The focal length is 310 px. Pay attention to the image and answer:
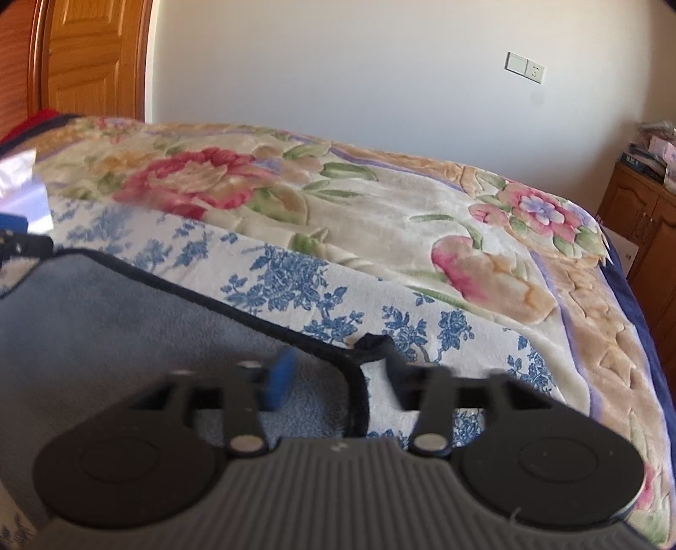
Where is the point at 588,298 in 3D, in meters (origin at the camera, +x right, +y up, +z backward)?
(0.339, -0.030, -0.327)

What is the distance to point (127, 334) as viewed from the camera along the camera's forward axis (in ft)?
0.528

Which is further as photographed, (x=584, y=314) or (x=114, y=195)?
(x=114, y=195)

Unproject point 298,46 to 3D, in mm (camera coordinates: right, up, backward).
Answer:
(-186, 1024, -1108)

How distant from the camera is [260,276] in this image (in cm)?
23.9

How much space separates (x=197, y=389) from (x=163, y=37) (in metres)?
1.989

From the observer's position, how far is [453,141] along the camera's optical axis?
1191 mm

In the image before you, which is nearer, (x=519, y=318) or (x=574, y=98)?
(x=519, y=318)

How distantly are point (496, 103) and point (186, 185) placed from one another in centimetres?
122.7

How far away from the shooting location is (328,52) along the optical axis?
1103mm

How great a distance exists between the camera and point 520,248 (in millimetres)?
411

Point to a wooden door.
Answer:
(93, 59)

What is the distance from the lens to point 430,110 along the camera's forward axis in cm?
114.5

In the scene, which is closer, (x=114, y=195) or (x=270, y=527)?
(x=270, y=527)

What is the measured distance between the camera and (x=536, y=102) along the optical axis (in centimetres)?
97.0

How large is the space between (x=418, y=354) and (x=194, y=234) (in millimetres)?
219

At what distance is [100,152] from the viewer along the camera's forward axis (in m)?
0.504

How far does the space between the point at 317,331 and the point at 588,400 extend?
0.802 feet
